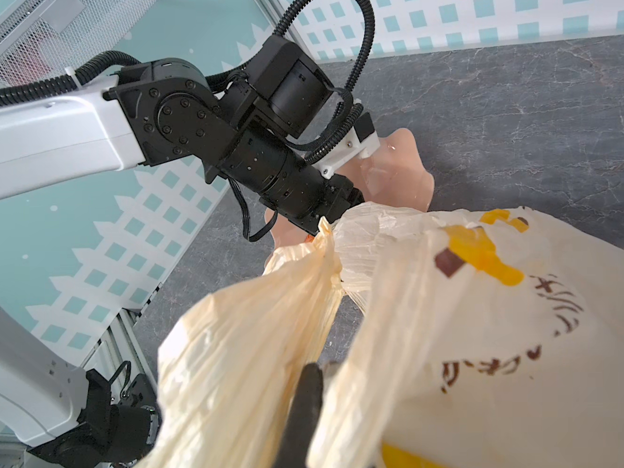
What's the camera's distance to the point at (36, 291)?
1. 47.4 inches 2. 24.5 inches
2. 24.5 inches
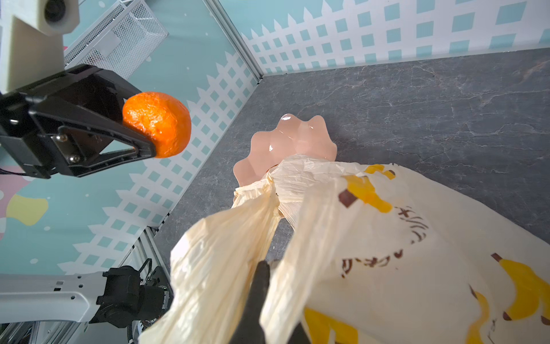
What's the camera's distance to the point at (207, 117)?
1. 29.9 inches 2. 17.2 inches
1. 29.9 inches
